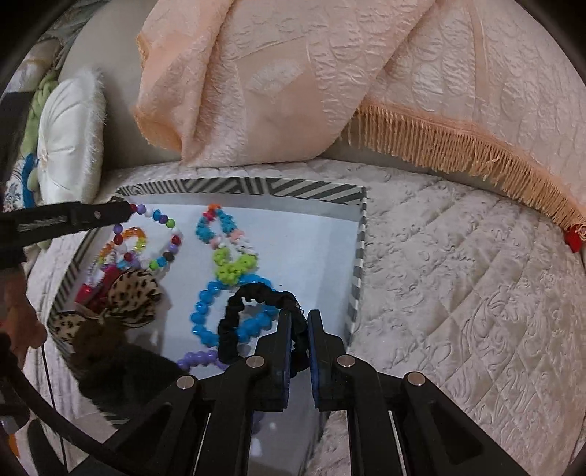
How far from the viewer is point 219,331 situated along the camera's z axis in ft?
0.431

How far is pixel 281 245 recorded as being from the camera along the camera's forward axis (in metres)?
0.183

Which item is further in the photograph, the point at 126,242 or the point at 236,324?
the point at 126,242

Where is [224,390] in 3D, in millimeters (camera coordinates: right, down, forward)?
(-22, 42, 61)

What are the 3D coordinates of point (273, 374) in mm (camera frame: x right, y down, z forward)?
(-8, 41, 73)

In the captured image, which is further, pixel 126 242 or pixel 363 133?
pixel 126 242

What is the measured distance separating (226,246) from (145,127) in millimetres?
242

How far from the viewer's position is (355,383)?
0.065m

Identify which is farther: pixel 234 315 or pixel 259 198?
pixel 259 198

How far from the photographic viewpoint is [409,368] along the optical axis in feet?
0.393

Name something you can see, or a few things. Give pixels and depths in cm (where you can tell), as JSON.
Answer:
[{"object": "quilted cream bedspread", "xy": [458, 275], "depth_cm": 14.4}, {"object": "peach fringed throw", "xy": [440, 147], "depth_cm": 16.1}, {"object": "leopard-print scrunchie", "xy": [136, 293], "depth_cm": 15.2}, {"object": "white fringed cushion", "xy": [70, 139]}, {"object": "black fabric scrunchie", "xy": [253, 293], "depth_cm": 14.7}]

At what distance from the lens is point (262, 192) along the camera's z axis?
0.632ft

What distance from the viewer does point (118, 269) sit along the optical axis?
185 millimetres

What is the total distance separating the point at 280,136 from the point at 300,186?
84 mm

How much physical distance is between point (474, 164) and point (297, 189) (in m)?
0.186

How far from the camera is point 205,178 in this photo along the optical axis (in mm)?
197

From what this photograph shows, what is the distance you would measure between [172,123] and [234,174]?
5.35 inches

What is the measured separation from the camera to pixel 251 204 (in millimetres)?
207
